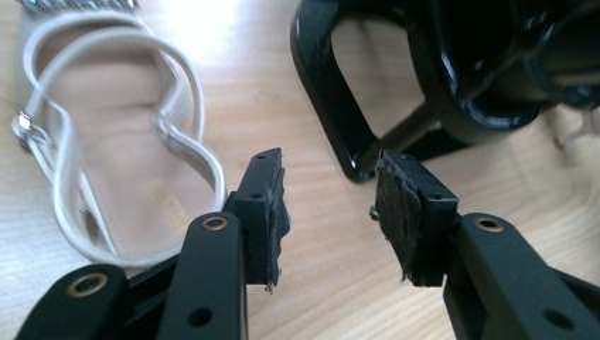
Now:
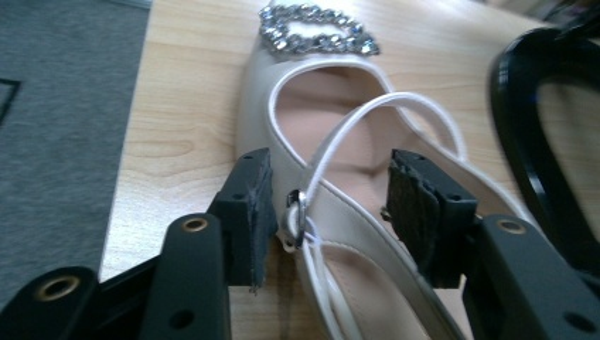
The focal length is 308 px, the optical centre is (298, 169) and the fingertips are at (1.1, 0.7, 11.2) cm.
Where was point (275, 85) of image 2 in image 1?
[29, 42]
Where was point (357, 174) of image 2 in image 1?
[139, 108]
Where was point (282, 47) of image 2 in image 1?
[30, 6]
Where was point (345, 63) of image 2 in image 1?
[102, 17]
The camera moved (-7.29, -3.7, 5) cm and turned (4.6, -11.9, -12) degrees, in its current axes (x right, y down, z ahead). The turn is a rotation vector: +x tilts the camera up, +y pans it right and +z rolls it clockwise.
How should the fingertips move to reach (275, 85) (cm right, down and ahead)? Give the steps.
In image 1: (29, 42)
Lens distortion: small
With the camera's turn undone = (29, 42) rotated by (-4.6, 11.9, 12) degrees = (155, 46)
Parallax in x = 155 - 275 = -120 px
Pixels from centre = 155 - 298 = -143 px
Depth = (focal length * move right - pixels from centre * move ahead) / parallax = (308 * (-7.29) - (-143) * 5) / (-120) = (-2245.32 - (-715)) / (-120) = -1530.32 / (-120) = 12.8 cm
Right of the camera = (x - centre x) * depth / focal length = (275 - 298) * 12.8 / 308 = -1.0 cm
Down from the camera = (y - centre y) * depth / focal length = (85 - 169) * 12.8 / 308 = -3.5 cm
From the fingertips = (right, down, depth) - fingertips = (-1.0, -3.5, 12.8) - (1.1, 0.7, 11.2) = (-2.1, -4.2, 1.6) cm
Between the fingers? no
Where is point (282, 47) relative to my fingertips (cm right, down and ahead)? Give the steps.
In image 1: (30, 6)
Lens distortion: small
With the camera's turn undone = (30, 6) rotated by (-4.6, 11.9, 12) degrees = (163, 17)
Parallax in x = 163 - 282 = -119 px
Pixels from centre = 163 - 298 = -135 px
Depth = (focal length * move right - pixels from centre * move ahead) / parallax = (308 * (-7.29) - (-135) * 5) / (-119) = (-2245.32 - (-675)) / (-119) = -1570.32 / (-119) = 13.2 cm
Right of the camera = (x - centre x) * depth / focal length = (282 - 298) * 13.2 / 308 = -0.7 cm
Down from the camera = (y - centre y) * depth / focal length = (47 - 169) * 13.2 / 308 = -5.2 cm
From the fingertips = (right, down, depth) - fingertips = (-0.7, -5.2, 13.2) - (1.1, 0.7, 11.2) = (-1.8, -5.9, 2.0) cm
Between the fingers? no
